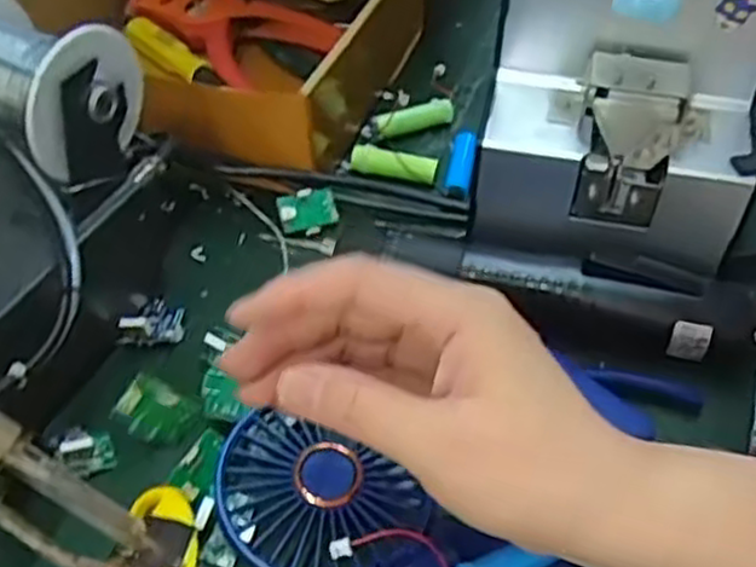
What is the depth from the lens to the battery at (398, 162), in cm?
48.9
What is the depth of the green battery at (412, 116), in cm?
52.2
